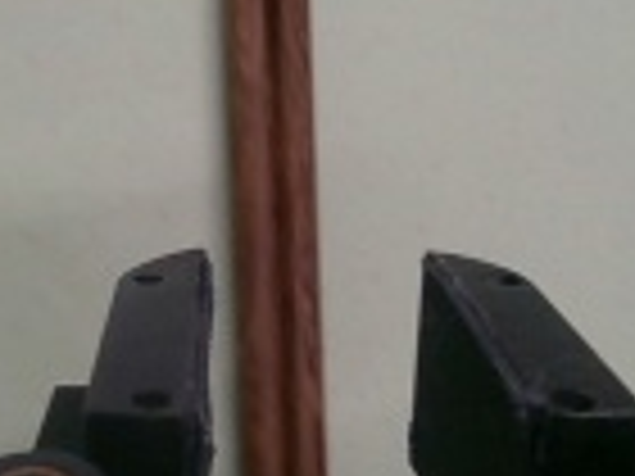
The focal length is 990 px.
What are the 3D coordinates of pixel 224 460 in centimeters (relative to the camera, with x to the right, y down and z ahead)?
(-1.3, 3.0, 12.9)

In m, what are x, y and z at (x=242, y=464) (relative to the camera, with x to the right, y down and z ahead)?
(-0.010, 0.031, 0.131)

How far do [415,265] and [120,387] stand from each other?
8.2 cm

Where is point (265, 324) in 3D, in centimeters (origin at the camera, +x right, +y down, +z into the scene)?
(-0.8, 1.2, 13.7)

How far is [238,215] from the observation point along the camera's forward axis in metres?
0.14

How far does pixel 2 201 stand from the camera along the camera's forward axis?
0.421 feet

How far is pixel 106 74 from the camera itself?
0.14 meters

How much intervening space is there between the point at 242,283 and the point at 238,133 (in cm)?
2.3

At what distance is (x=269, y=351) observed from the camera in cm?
13.5

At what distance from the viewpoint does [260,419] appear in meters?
0.13

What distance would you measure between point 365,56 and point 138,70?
3.9 cm

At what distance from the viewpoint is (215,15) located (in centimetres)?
15.3

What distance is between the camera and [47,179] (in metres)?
0.13

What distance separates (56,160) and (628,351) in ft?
0.32

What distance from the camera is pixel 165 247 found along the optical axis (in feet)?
0.45

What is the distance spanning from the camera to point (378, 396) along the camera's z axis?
5.68 inches
